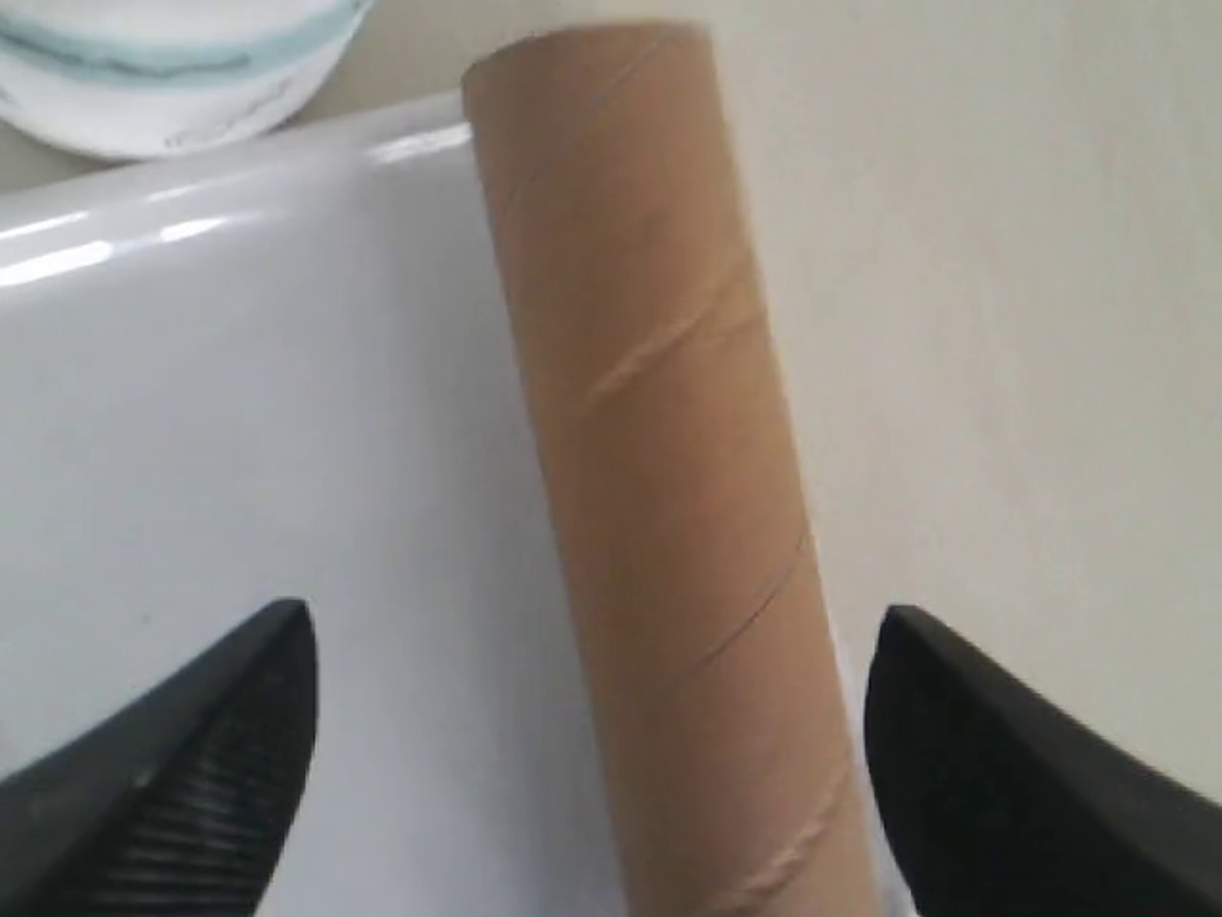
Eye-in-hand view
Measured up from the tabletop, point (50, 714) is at 0 cm.
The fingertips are 10 cm off the tabletop.
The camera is 20 cm above the tabletop.
